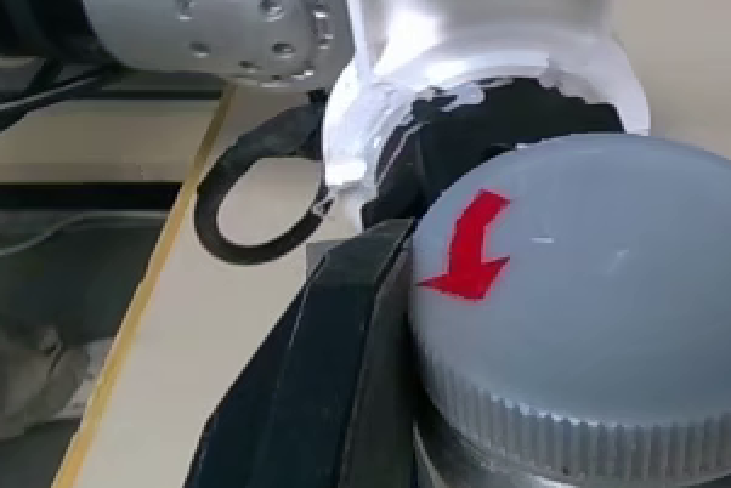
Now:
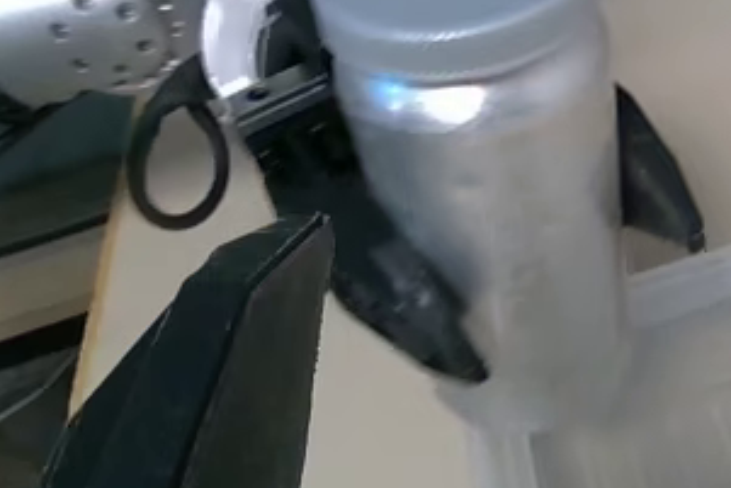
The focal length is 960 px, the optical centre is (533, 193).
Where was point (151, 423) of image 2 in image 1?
on the gripper
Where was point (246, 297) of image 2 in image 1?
on the gripper
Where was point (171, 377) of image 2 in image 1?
on the gripper
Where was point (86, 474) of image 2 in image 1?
on the gripper
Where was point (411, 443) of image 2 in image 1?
out of view
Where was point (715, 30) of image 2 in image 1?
out of view
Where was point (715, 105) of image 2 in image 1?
out of view
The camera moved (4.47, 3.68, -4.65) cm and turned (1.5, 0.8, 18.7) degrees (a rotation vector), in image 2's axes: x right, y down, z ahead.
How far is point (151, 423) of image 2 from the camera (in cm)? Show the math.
Same point in image 1: it moves with the camera, so can't triangulate
Estimated depth ≈ 8.0 cm
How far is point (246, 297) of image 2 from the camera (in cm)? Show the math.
Same point in image 1: it moves with the camera, so can't triangulate
Estimated depth ≈ 9.6 cm
